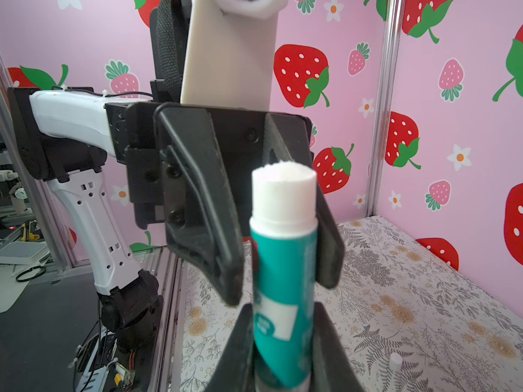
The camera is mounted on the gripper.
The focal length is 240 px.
1. Does the hand have to go higher or lower in its camera image to point at the small white cap at (284,182)? Reply in plain English.
To aim directly at the small white cap at (284,182), the end effector must shift, in its own camera frame, up.
2. Does the hand have to go higher or lower in its camera image to point at the glue stick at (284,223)? Reply in plain English.
To aim directly at the glue stick, the end effector must shift, in its own camera frame, up.
3. How far away from the fingertips is the slim teal cylinder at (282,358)? [inches] Reply in plain English.
The distance from the fingertips to the slim teal cylinder is 1.0 inches.
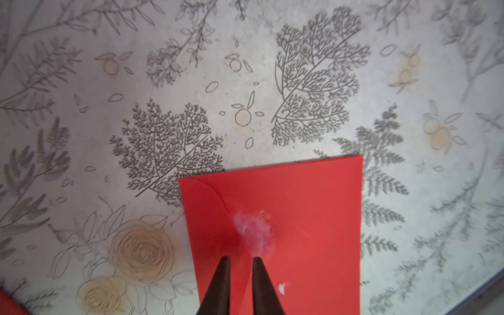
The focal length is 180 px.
4. Does the hand have to go higher or lower in its camera image to point at the red envelope at (282,213)? Reply in plain English.
To aim directly at the red envelope at (282,213), the end effector must shift, in its own camera frame, up.
